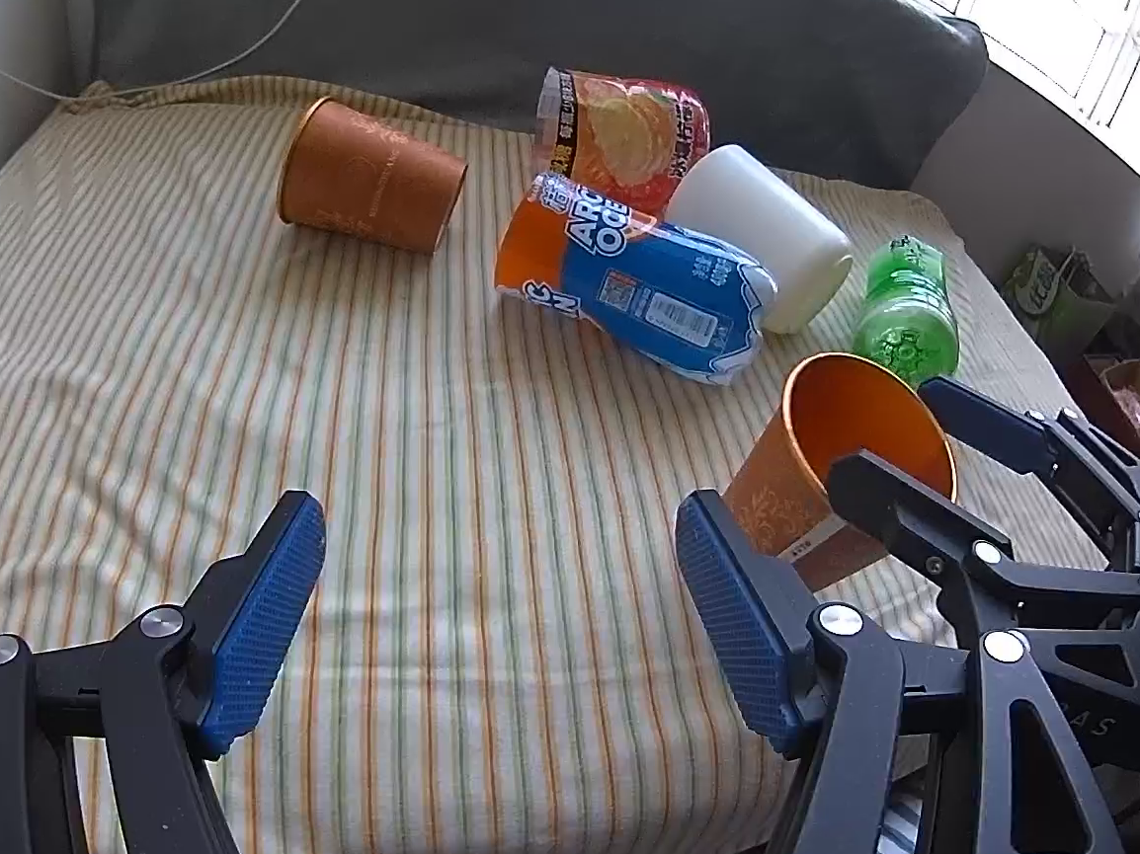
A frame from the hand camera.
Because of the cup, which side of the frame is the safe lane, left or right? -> right
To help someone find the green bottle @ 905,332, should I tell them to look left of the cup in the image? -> no
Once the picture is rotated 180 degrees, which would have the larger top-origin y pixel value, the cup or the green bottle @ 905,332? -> the cup
